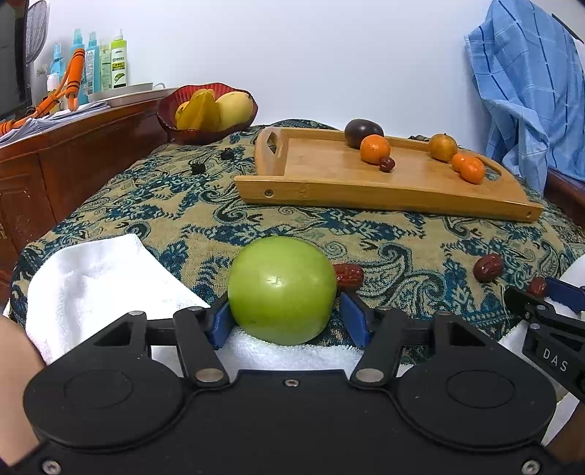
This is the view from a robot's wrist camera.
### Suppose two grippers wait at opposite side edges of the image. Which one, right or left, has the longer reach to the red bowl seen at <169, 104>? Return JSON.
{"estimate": "right"}

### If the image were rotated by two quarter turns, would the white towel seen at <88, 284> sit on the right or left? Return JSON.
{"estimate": "right"}

